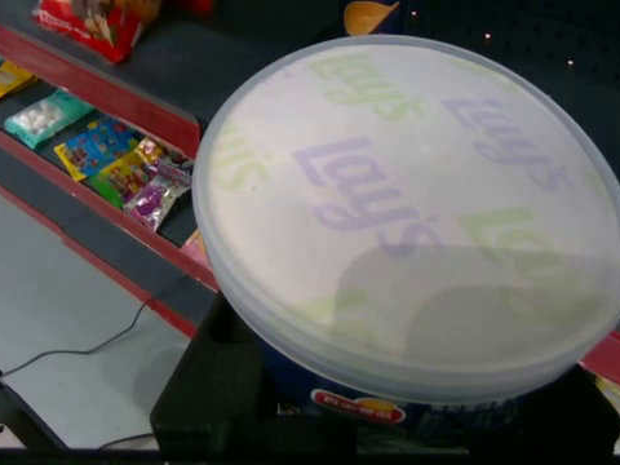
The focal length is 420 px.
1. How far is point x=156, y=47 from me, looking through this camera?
It's roughly 53.5 cm from the lens.
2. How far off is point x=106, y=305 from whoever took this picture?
137.2 cm or so.
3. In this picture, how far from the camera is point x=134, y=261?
Roughly 130.6 cm from the viewpoint.
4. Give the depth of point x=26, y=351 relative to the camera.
Maybe 131.5 cm.
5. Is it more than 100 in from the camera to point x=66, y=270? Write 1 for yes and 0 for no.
0
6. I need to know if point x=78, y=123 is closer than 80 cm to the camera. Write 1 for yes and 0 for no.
0
